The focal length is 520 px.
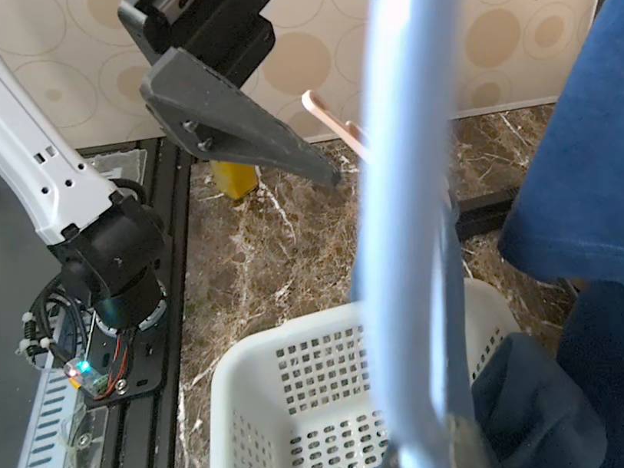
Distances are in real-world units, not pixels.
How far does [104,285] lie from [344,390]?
0.245 metres

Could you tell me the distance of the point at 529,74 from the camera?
868mm

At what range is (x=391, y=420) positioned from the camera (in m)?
0.071

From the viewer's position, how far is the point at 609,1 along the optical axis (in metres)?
0.199

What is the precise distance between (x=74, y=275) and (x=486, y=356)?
39.5 cm

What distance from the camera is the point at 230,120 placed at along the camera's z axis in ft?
0.678

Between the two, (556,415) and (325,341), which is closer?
(556,415)

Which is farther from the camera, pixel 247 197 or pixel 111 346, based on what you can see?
pixel 247 197

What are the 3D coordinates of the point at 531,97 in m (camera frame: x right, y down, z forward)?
(0.422, -0.243, 0.906)

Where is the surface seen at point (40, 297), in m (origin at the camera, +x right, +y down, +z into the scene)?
(-0.283, 0.057, 0.666)

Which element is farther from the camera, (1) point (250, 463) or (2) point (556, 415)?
(1) point (250, 463)

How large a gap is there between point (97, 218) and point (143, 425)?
0.626ft

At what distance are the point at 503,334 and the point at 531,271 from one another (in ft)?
0.647

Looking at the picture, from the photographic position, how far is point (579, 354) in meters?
0.447

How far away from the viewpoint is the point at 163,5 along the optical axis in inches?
8.52

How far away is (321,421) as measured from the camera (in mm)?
541

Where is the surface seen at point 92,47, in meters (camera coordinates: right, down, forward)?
(-0.287, -0.242, 0.766)

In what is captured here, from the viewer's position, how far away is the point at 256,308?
645 mm

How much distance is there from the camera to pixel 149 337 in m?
0.632

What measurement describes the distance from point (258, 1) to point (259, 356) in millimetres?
316

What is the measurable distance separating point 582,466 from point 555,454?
0.070 ft

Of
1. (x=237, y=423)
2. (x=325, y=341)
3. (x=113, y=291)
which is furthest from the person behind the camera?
(x=113, y=291)

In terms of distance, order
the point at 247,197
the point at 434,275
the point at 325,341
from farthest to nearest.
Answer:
the point at 247,197, the point at 325,341, the point at 434,275
